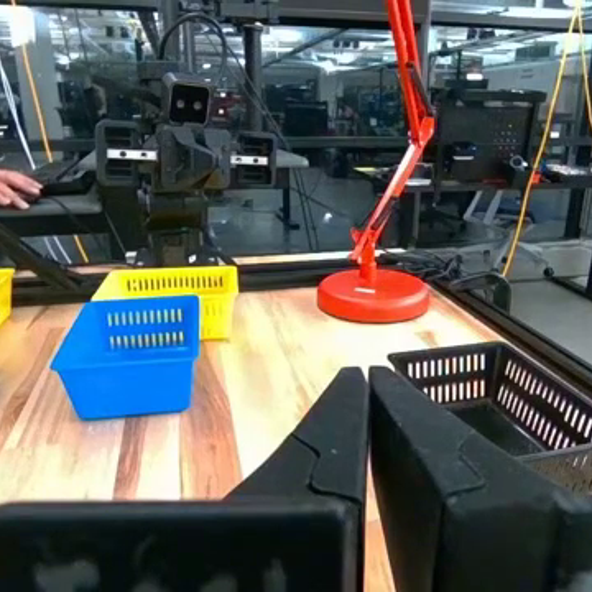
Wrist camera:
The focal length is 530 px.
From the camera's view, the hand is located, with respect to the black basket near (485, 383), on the left.
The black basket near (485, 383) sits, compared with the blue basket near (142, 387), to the right in the photo.
